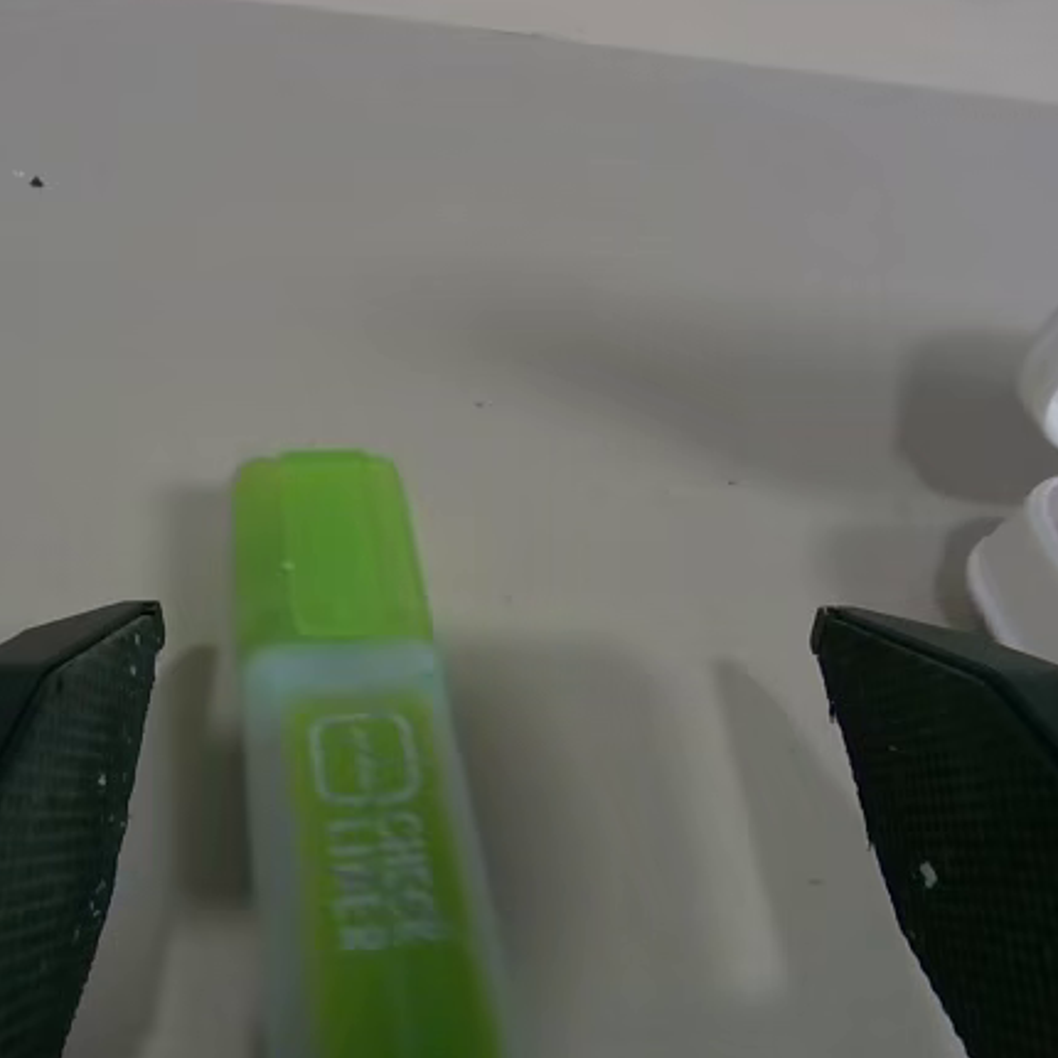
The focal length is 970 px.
Q1. What's the range from the camera to the lime-green highlighter? No need to be exact. Reply in plain English.
A1. Depth: 3 in.

Q2. Can you tell whether the lid at (321, 517) is broader than 0.3 in? Return a boolean.
A2. True

Q3. Please tell me the depth of the lid at (321, 517) as seen from the camera. No need to be exact. Reply in plain English.
A3. Estimated at 4 in.

